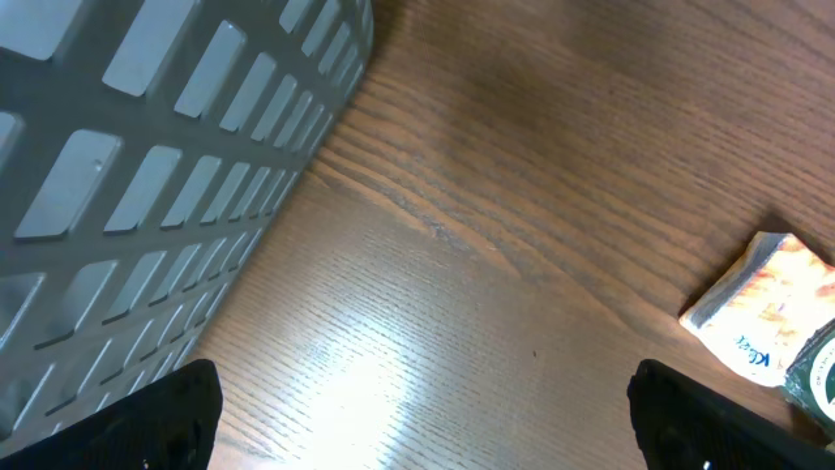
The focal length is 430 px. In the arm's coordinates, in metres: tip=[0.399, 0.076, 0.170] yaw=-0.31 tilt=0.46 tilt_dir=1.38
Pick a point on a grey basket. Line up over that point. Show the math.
Grey basket: pixel (175, 97)
Going straight down, the gripper lands at: (435, 288)
Error right in the picture ~ -0.059 m
Error up in the picture ~ 0.067 m
Picture right, in the arm's axes = (cos(yaw), sin(yaw)) = (cos(-0.31), sin(-0.31)) = (0.952, -0.305)
Picture up, in the arm's axes = (-sin(yaw), cos(yaw)) = (0.305, 0.952)
Move = error right * picture right + error up * picture up = -0.059 * (0.952, -0.305) + 0.067 * (0.305, 0.952) = (-0.036, 0.082) m
New position = tip + move = (0.399, 0.076) + (-0.036, 0.082) = (0.363, 0.158) m
Length of the move = sqrt((-0.036)**2 + 0.082**2) = 0.090 m
Lined up already (within 0.02 m)? 0.090 >= 0.02, so no
